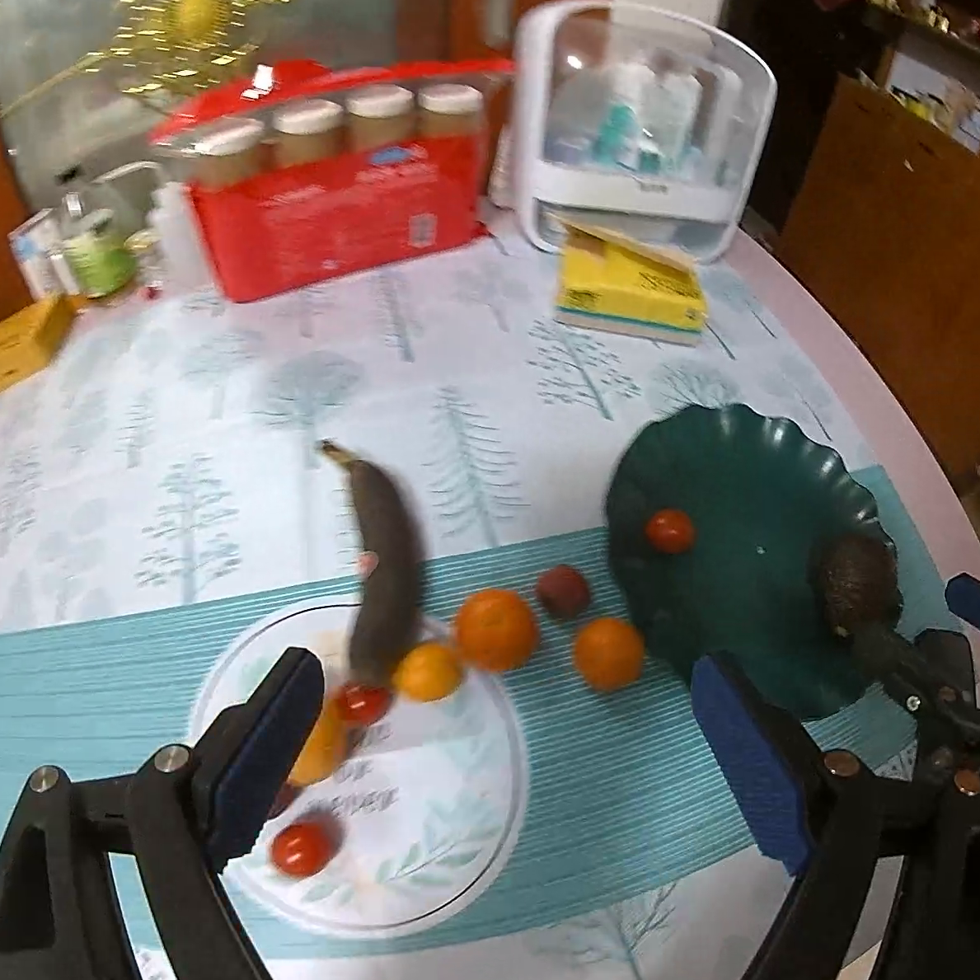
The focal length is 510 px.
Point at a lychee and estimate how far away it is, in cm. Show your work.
Location: (563, 592)
Opposite edges: (547, 570), (580, 614)
Apparent size = sqrt((580 - 547)**2 + (614 - 570)**2) = 55 px
Physical size ~ 3.1 cm
Distance = focal length * physical size / apparent size = 510 * 3.1 / 55 = 28.7 cm
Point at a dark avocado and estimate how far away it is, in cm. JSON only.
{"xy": [860, 579], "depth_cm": 25.9}
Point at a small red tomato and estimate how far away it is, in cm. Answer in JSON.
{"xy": [670, 532], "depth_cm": 30.1}
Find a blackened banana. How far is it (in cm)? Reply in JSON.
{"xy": [386, 563], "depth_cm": 27.5}
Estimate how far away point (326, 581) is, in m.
0.300
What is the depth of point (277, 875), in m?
0.208
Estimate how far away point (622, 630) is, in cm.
26.1
